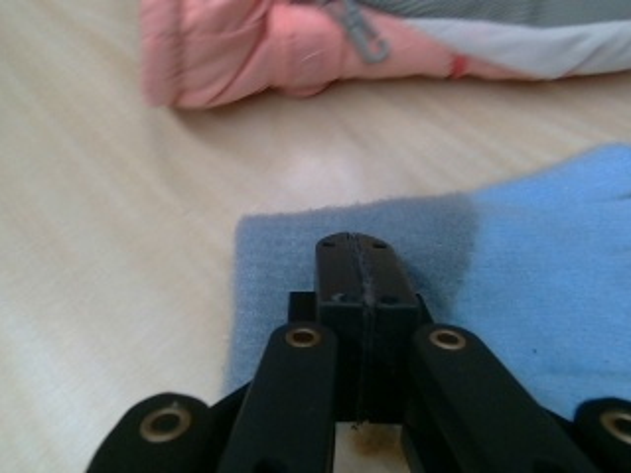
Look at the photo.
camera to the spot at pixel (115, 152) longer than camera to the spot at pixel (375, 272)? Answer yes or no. yes
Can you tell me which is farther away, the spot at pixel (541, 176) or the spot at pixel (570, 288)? spot at pixel (541, 176)
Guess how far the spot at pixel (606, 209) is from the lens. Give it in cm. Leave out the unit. 10.5
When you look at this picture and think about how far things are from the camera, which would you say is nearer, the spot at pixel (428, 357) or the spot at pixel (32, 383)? spot at pixel (428, 357)
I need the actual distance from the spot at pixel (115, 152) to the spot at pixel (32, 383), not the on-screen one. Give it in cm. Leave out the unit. 7.7
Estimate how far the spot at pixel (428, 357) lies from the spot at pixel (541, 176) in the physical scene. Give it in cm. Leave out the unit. 8.6
